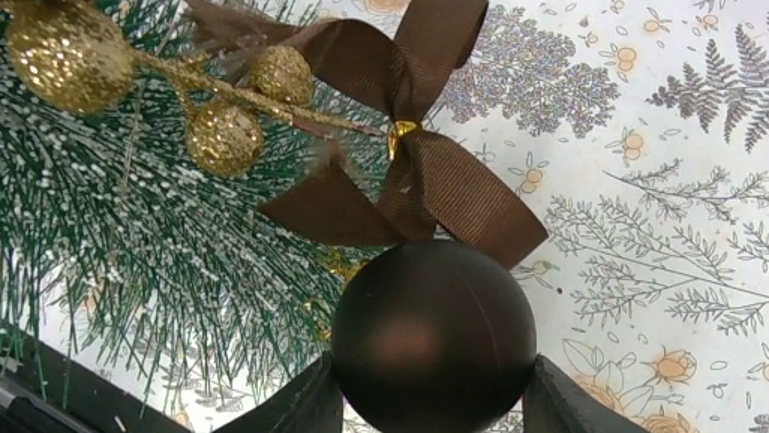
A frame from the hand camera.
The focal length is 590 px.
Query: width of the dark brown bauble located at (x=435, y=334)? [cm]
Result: roughly 4.6 cm
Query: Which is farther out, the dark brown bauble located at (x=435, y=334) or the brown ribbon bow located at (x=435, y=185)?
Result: the brown ribbon bow
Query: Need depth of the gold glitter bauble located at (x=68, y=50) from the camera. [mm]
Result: roughly 75 mm
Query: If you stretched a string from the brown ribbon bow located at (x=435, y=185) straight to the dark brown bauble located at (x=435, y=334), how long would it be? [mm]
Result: roughly 46 mm
